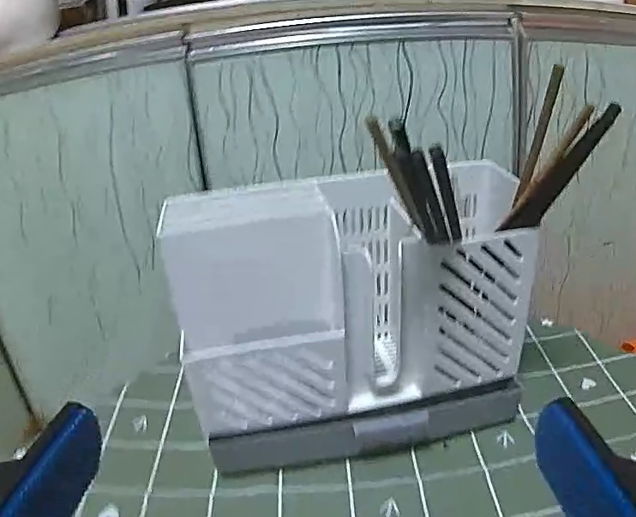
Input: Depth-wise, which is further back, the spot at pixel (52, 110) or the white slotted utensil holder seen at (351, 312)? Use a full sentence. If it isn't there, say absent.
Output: Between the white slotted utensil holder seen at (351, 312) and the spot at pixel (52, 110), the one that lies farther from the camera is the spot at pixel (52, 110).
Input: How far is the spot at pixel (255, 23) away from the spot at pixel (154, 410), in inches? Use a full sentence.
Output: The distance separating the spot at pixel (255, 23) and the spot at pixel (154, 410) is roughly 19.5 inches.
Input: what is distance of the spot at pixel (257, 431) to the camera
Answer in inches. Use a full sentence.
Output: The spot at pixel (257, 431) lies at roughly 13.8 inches from the camera.
